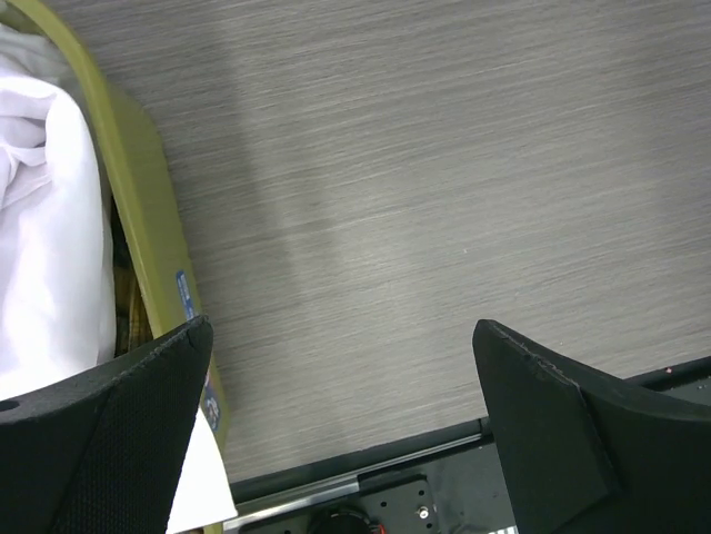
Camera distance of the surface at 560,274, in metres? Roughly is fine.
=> 0.43 m from the camera.
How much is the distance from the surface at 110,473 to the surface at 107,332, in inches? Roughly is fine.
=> I get 6 in.
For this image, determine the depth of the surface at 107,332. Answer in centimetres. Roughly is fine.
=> The camera is 21 cm from the surface at 107,332.
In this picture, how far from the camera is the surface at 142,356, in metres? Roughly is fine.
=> The camera is 0.10 m from the surface at 142,356.
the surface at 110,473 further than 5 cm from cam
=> Yes
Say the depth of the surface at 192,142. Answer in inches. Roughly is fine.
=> Maybe 15 in.
